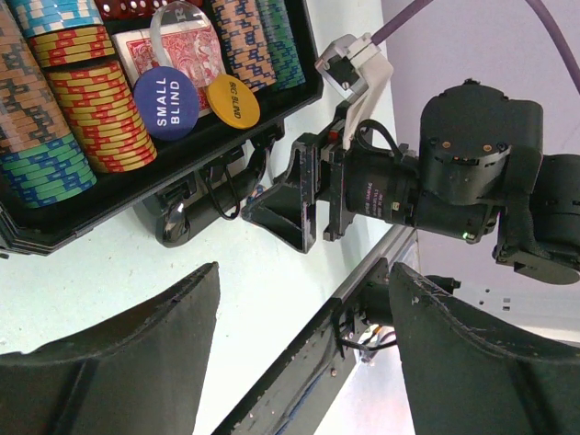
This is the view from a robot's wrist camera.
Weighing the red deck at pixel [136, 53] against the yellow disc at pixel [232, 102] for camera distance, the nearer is the red deck.
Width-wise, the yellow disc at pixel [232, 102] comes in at 0.045 m.
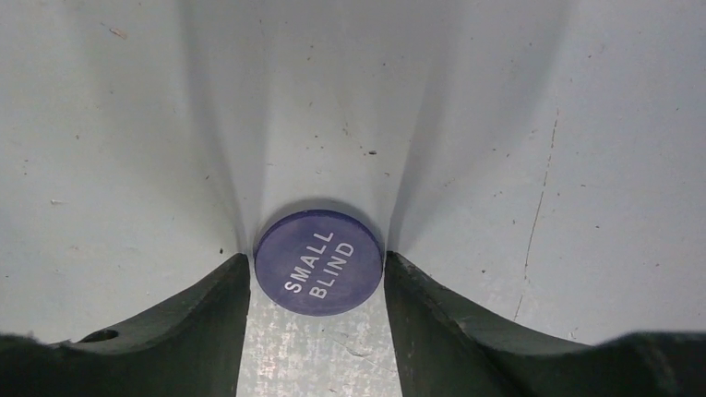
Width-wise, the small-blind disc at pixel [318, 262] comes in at 0.047 m.
